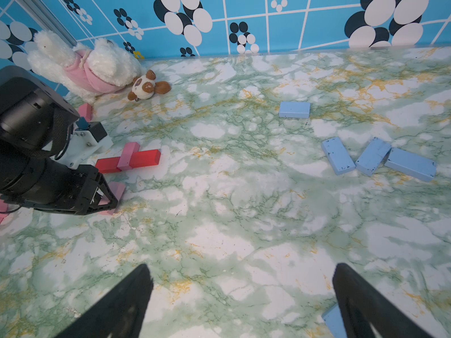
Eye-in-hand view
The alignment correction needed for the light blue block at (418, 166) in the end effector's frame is 274 mm to the right and 43 mm down.
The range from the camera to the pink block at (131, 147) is 429 mm.
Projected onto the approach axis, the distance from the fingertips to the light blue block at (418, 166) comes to 199 mm.
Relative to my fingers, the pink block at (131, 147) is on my left.
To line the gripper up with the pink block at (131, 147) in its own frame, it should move 243 mm to the left and 69 mm down.
